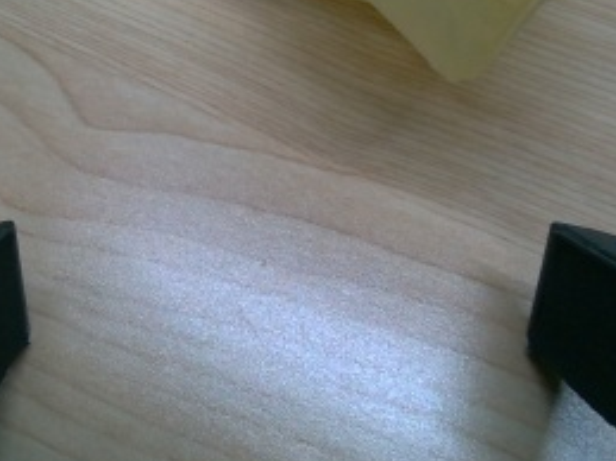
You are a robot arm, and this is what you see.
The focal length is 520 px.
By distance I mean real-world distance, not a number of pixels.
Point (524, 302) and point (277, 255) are 50 mm apart.
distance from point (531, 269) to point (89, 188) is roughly 94 mm
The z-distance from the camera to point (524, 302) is 110 mm.
